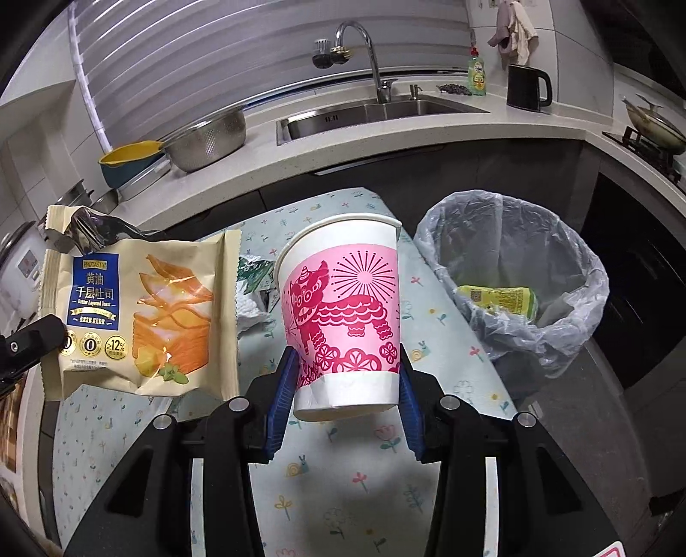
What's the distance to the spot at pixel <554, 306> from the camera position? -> 0.269m
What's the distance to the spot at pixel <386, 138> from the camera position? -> 0.450m
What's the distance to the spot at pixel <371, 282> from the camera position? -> 0.105m
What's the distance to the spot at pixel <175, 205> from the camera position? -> 0.432m
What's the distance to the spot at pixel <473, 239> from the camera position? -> 0.393m
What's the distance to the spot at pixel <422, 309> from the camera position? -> 0.241m
